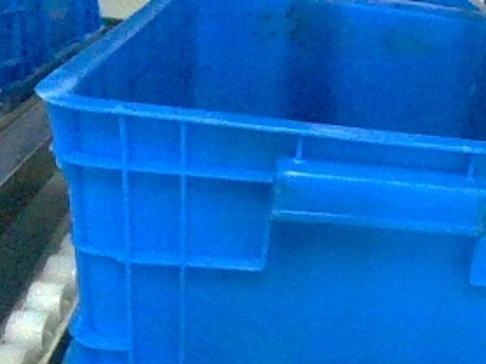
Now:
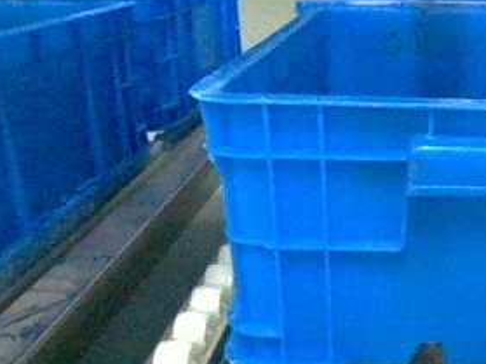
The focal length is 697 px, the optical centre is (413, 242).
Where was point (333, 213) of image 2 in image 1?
[191, 228]
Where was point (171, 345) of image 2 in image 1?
[2, 350]
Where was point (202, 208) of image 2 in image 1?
[44, 182]
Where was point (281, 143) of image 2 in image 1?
[138, 155]
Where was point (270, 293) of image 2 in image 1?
[118, 304]
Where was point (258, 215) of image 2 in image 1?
[109, 224]
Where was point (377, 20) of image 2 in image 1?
out of view
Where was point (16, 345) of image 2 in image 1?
out of view
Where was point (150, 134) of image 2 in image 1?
out of view
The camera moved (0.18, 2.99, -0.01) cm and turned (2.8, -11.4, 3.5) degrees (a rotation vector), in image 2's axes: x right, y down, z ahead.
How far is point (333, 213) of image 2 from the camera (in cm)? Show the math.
In image 1: (191, 228)
Lens distortion: small
With the camera's turn undone = (191, 228) rotated by (-2.8, 11.4, -3.5) degrees = (337, 271)
Shift in y = 271 − 213 = 58 px
Pixels from centre = 271 − 242 = 29 px
Depth = (focal length × move down − pixels from centre × move ahead) / shift = (697 × 2.99 − 29 × (-0.01)) / 58 = (2084.03 − (-0.29)) / 58 = 2084.32 / 58 = 35.9 cm
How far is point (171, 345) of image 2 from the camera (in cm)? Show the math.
In image 1: (2, 350)
Lens distortion: small
With the camera's turn undone = (2, 350) rotated by (-2.8, 11.4, -3.5) degrees = (176, 393)
Shift in y = 393 − 345 = 48 px
Pixels from centre = 393 − 242 = 151 px
Depth = (focal length × move down − pixels from centre × move ahead) / shift = (697 × 2.99 − 151 × (-0.01)) / 48 = (2084.03 − (-1.51)) / 48 = 2085.54 / 48 = 43.4 cm
